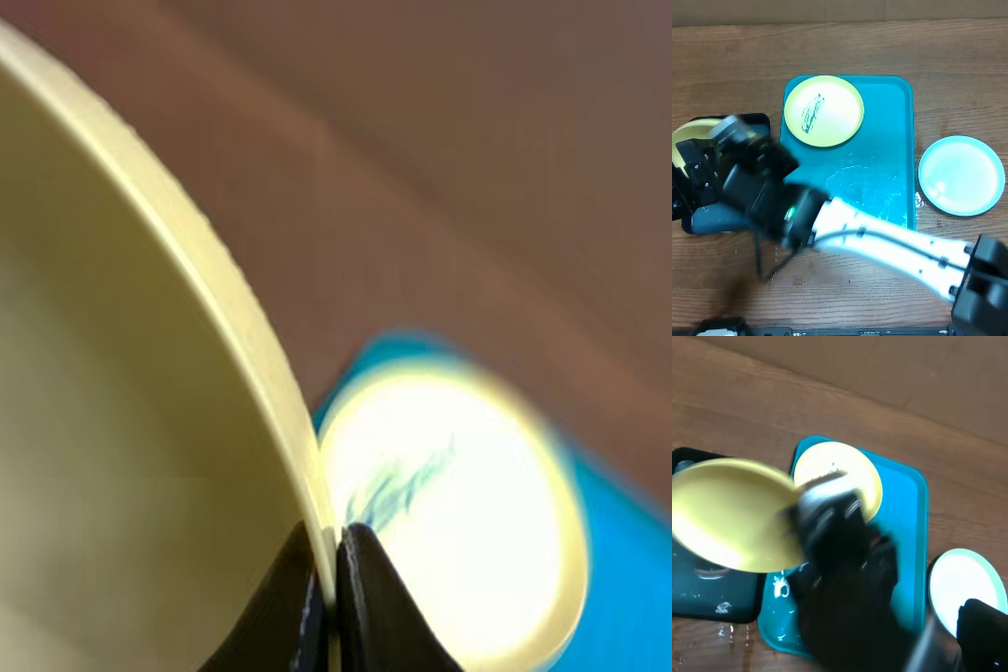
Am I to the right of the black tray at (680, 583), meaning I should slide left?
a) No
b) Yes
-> b
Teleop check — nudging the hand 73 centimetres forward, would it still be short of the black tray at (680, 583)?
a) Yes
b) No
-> b
